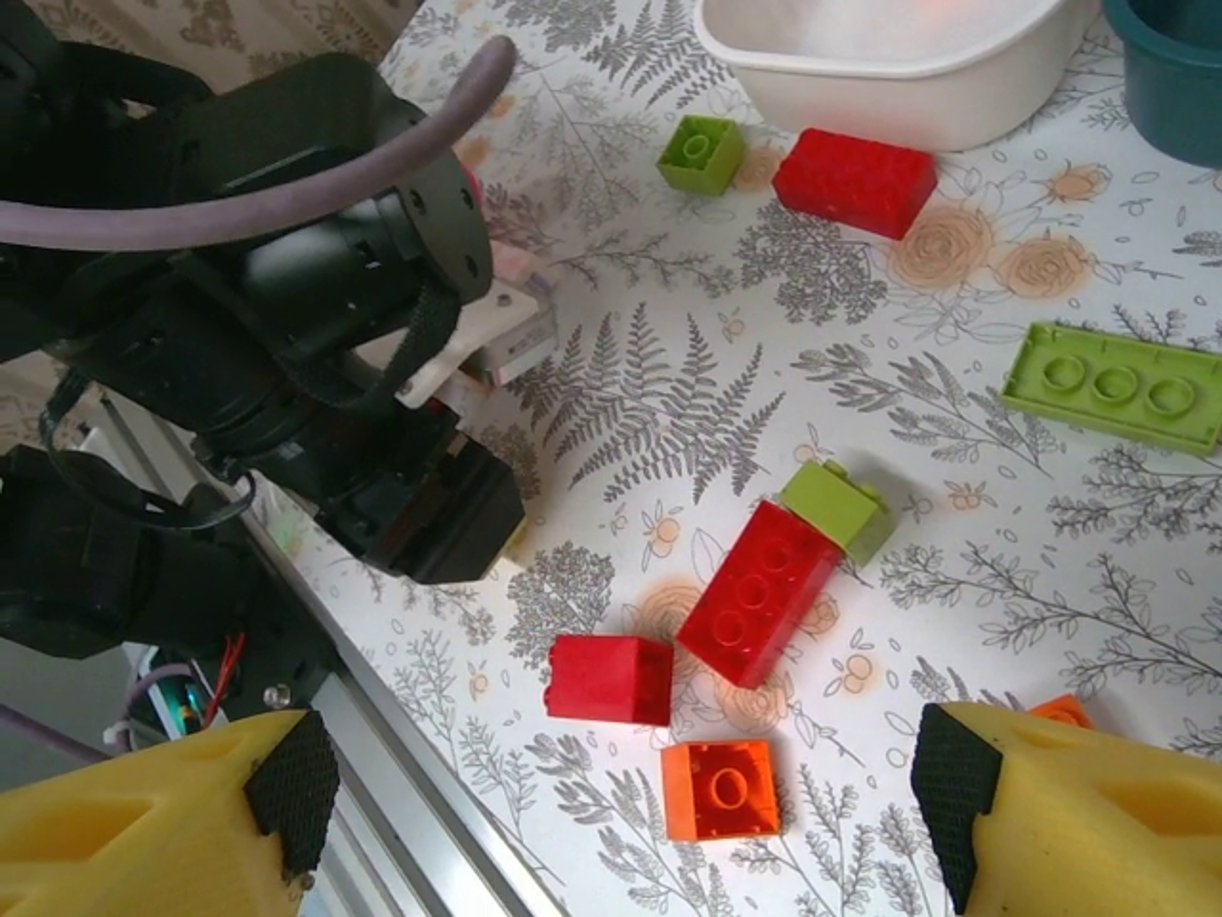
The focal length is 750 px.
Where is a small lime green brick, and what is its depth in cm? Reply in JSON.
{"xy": [846, 511], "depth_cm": 25.9}
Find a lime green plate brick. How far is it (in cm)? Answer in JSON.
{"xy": [1135, 390], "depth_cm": 24.6}
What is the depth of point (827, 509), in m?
0.26
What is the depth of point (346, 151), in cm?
16.7
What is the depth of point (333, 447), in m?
0.26
